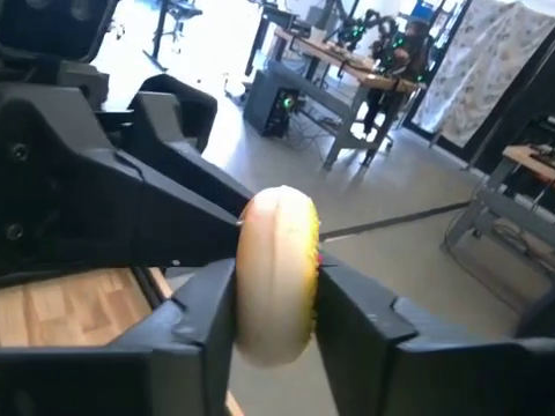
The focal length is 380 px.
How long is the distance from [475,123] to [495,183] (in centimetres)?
210.0

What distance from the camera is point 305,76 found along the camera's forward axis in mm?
3449

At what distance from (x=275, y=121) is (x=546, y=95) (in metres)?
2.494

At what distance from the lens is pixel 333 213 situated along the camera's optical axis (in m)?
2.705

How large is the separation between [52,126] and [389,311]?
0.299ft

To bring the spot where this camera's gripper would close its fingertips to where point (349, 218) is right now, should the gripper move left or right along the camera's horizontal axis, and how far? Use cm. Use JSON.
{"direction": "right", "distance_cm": 50.2}

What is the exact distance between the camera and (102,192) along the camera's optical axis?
0.349ft

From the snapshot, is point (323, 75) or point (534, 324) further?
point (323, 75)

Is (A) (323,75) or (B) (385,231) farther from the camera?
(A) (323,75)

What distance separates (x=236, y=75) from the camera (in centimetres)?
409.3

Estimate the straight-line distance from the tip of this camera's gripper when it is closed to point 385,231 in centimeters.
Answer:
270.6

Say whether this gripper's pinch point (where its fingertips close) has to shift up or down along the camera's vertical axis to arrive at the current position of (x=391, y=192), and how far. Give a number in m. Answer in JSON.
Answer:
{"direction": "up", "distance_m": 0.154}

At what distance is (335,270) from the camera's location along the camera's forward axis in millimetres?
91

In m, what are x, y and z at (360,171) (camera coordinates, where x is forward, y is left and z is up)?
(3.508, -0.741, 0.330)

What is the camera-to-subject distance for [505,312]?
8.087ft

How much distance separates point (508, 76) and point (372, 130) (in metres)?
1.351

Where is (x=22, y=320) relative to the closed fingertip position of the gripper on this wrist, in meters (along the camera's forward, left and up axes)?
(0.335, 0.321, -0.123)

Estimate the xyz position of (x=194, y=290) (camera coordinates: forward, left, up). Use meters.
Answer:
(0.077, 0.017, -0.017)

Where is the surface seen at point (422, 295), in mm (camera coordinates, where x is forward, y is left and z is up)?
(2268, -837, -508)

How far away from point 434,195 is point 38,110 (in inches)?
151.37

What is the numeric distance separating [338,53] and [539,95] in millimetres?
2044

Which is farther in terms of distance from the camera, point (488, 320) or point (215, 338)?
point (488, 320)

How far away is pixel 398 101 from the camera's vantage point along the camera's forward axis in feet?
11.326

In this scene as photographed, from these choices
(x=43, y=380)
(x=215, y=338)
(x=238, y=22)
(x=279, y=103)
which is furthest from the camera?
(x=238, y=22)

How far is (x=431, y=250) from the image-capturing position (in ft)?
9.010

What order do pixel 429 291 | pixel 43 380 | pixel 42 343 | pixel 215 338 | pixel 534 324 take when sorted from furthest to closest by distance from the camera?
pixel 429 291, pixel 534 324, pixel 42 343, pixel 215 338, pixel 43 380

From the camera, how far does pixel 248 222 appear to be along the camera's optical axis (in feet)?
0.333
